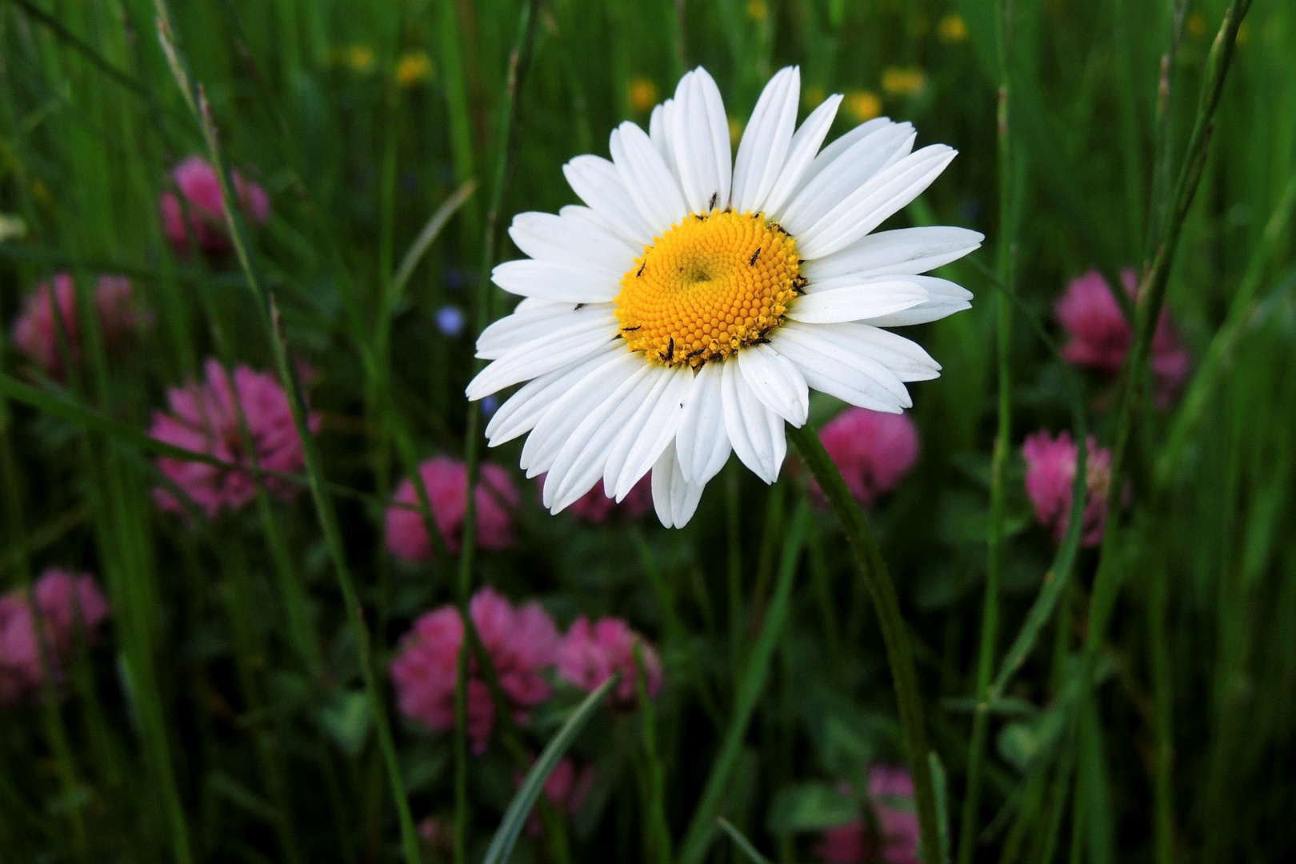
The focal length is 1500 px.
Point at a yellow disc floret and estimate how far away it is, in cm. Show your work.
Position in the image: (709, 288)
Opposite edges: (621, 334), (796, 242)
Size in the image = sqrt((796 - 621)^2 + (334 - 242)^2) = 198 px
True size: about 1.8 cm
Distance from the camera = focal length * true size / size in the image = 1500 * 1.8 / 198 = 13.6 cm
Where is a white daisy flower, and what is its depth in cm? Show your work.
Position in the image: (712, 295)
Opposite edges: (490, 435), (949, 148)
Size in the image = sqrt((949 - 490)^2 + (435 - 148)^2) = 541 px
True size: about 5.0 cm
Distance from the camera = focal length * true size / size in the image = 1500 * 5.0 / 541 = 13.9 cm
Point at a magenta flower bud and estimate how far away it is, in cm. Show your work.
Position in the image: (504, 648)
Opposite edges: (397, 694), (556, 631)
Size in the image = sqrt((556 - 397)^2 + (694 - 631)^2) = 171 px
True size: about 2.2 cm
Distance from the camera = focal length * true size / size in the image = 1500 * 2.2 / 171 = 19.3 cm
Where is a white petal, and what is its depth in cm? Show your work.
Position in the image: (896, 253)
Opposite edges: (801, 270), (984, 238)
Size in the image = sqrt((984 - 801)^2 + (270 - 238)^2) = 186 px
True size: about 1.6 cm
Distance from the camera = focal length * true size / size in the image = 1500 * 1.6 / 186 = 12.9 cm
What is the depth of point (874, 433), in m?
0.217
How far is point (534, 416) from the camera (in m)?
0.136
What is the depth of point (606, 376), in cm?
13.9
